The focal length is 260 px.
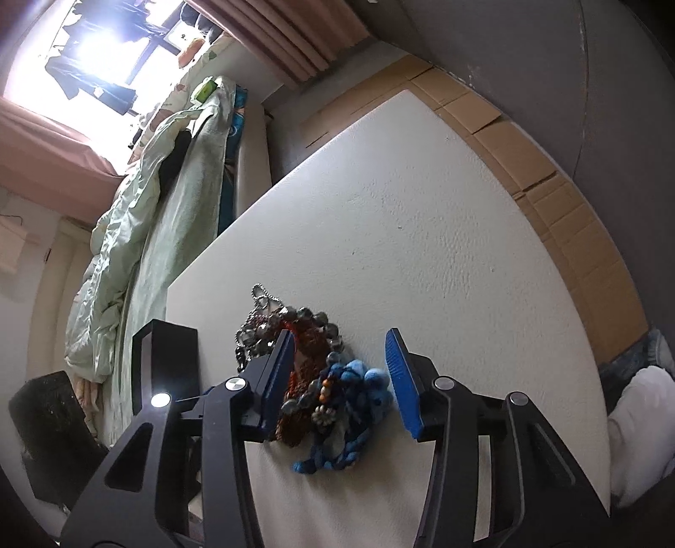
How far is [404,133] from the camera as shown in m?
0.178

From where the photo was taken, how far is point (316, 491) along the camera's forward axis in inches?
5.10

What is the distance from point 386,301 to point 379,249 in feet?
0.111

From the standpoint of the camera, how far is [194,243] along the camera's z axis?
47.6cm

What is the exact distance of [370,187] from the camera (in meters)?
0.183

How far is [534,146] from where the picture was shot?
49.4 centimetres

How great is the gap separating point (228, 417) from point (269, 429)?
0.54 inches

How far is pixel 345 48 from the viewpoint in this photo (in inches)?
43.80

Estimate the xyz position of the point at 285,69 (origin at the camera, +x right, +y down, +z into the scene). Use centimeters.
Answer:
(-30.5, -115.4, 114.0)

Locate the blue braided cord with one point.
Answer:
[359, 405]

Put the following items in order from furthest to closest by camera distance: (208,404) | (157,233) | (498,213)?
(157,233) > (498,213) > (208,404)

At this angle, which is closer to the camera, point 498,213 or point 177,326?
point 498,213

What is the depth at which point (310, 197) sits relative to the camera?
0.220 m

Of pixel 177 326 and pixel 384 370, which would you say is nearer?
pixel 384 370

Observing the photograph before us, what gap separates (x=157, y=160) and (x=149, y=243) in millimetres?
261

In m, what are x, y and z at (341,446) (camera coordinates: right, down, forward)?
(0.002, 0.109, 0.134)

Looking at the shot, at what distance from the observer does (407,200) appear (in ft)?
0.528

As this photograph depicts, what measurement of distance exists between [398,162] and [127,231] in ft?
2.643
